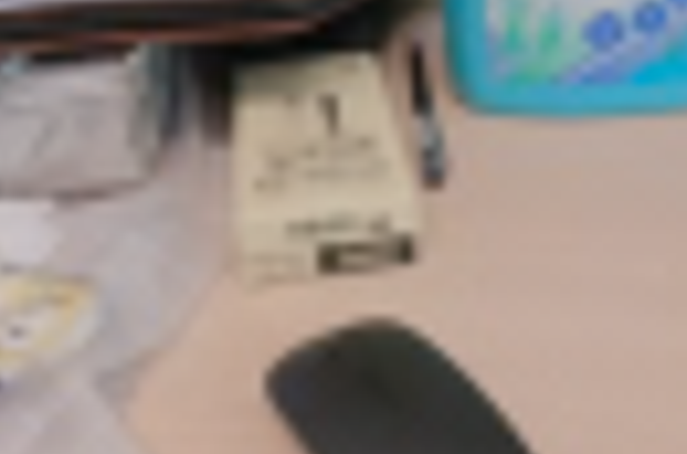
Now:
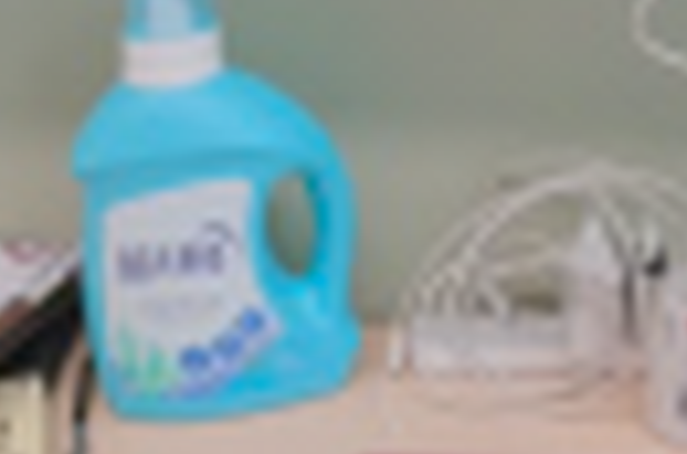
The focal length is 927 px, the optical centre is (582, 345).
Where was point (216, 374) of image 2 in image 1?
[629, 53]
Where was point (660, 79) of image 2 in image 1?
out of view
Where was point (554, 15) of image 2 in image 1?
out of view
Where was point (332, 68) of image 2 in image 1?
out of view
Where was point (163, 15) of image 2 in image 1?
out of view
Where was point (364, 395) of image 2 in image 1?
out of view
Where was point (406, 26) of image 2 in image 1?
out of view
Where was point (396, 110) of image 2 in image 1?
out of view
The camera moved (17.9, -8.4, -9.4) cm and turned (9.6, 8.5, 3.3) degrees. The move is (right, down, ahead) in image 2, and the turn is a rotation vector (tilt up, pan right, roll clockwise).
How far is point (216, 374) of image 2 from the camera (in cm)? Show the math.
In image 1: (629, 53)
Lens distortion: too large to triangulate
Depth ≈ 55.2 cm
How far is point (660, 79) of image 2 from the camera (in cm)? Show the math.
In image 1: out of view, so can't triangulate
Depth ≈ 61.3 cm
